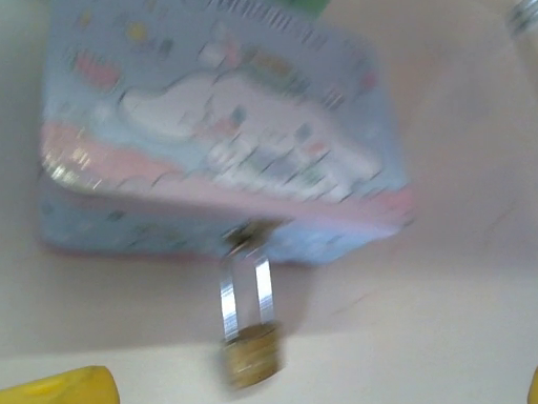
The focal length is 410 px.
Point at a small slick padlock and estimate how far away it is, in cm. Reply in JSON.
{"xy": [250, 346], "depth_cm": 20.5}
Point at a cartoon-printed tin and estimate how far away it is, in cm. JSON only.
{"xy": [208, 112], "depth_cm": 17.4}
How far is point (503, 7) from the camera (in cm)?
72.1
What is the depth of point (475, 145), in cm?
46.2
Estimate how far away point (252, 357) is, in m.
0.21
